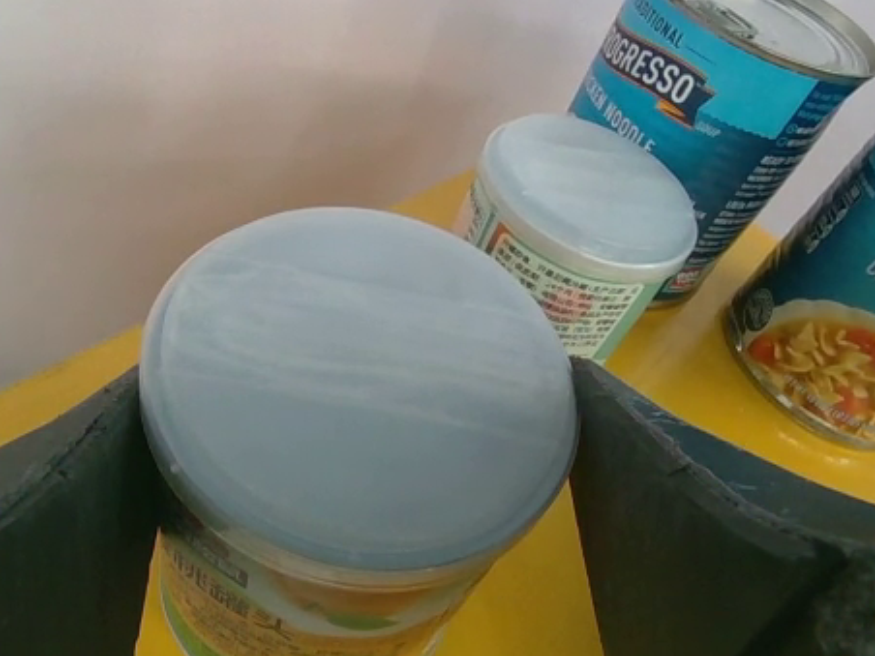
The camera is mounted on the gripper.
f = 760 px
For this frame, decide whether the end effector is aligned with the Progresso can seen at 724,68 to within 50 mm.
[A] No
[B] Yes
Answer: [A]
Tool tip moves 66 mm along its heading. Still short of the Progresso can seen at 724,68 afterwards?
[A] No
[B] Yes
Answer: [B]
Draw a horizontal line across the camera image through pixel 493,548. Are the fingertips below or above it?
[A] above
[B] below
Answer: [A]
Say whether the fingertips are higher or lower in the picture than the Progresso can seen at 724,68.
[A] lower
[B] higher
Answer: [A]
